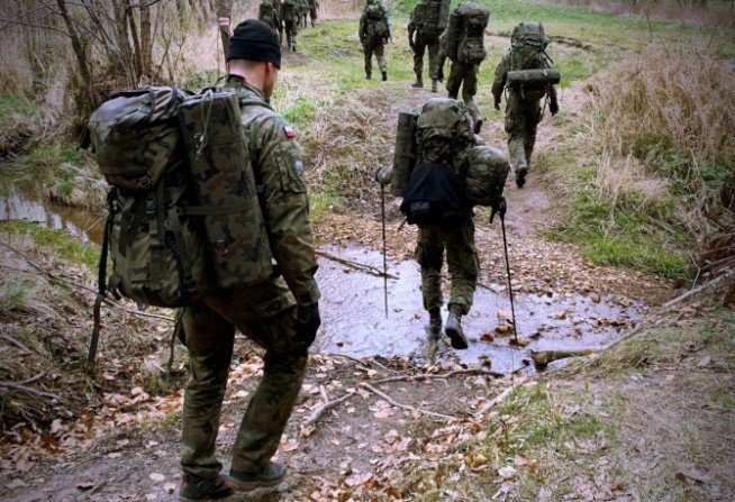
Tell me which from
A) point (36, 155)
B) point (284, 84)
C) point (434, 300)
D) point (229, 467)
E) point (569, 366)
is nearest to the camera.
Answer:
point (229, 467)

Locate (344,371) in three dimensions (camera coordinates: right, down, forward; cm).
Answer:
(-20, 103, 482)

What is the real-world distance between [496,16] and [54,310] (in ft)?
75.2

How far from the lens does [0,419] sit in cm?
387

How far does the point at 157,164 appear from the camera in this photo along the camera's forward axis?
2.39 metres

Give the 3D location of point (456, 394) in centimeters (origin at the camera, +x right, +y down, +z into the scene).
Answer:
(69, 110, 434)

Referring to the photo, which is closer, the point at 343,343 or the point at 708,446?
the point at 708,446

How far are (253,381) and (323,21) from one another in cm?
2176

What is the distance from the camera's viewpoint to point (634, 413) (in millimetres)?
3201

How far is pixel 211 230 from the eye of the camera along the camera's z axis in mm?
2533

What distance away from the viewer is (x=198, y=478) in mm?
3045

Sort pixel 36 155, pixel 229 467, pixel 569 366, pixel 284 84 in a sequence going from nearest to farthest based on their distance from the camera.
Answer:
pixel 229 467 < pixel 569 366 < pixel 36 155 < pixel 284 84

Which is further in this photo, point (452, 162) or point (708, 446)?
point (452, 162)

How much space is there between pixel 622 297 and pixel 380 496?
4370 millimetres

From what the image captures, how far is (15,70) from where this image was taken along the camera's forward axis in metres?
11.9

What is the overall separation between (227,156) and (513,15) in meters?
24.6

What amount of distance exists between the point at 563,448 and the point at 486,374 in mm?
1650

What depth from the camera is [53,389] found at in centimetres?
426

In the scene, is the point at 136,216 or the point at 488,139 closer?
the point at 136,216

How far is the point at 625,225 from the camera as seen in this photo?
26.2 ft

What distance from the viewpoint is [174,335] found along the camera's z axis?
3174 millimetres

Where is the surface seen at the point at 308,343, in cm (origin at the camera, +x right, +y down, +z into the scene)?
(-31, 48, 296)

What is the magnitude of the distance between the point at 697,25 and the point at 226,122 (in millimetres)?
18815
